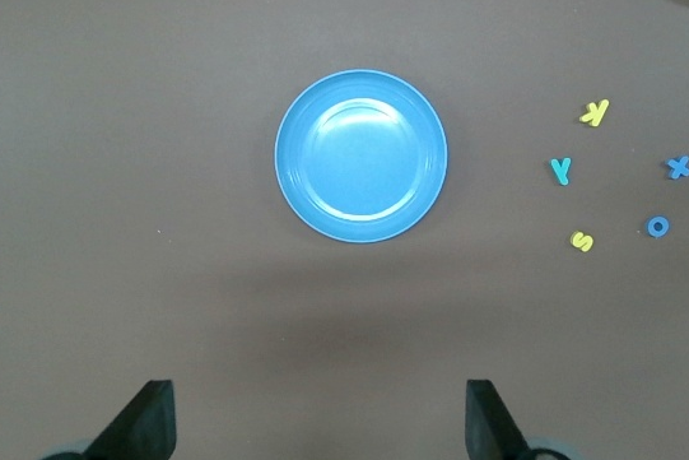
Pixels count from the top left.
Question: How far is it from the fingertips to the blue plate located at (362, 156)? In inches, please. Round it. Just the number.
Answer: 17

